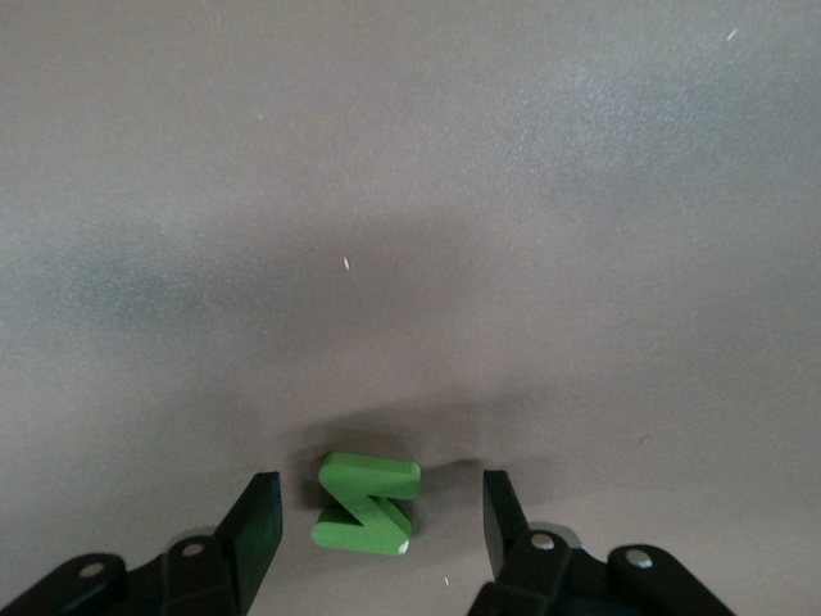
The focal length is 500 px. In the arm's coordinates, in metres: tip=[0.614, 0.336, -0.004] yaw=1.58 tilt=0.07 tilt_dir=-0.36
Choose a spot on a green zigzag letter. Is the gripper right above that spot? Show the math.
Green zigzag letter: at (364, 504)
Going straight down, the gripper lands at: (380, 490)
Gap right in the picture ≈ -0.005 m
Gap up in the picture ≈ -0.001 m
Picture right, in the arm's axes = (cos(yaw), sin(yaw)) = (cos(1.58), sin(1.58)) = (-0.009, 1.000)
Picture up, in the arm's axes = (-sin(yaw), cos(yaw)) = (-1.000, -0.009)
Move = gap right · picture right + gap up · picture up = -0.005 · (-0.009, 1.000) + (-0.001) · (-1.000, -0.009) = (0.001, -0.005) m
New position = tip + move = (0.614, 0.336) + (0.001, -0.005) = (0.615, 0.331) m
Distance to move = √(0.001² + (-0.005)²) = 0.005 m
Lined up (within 0.02 m)? 0.005 < 0.02, so yes
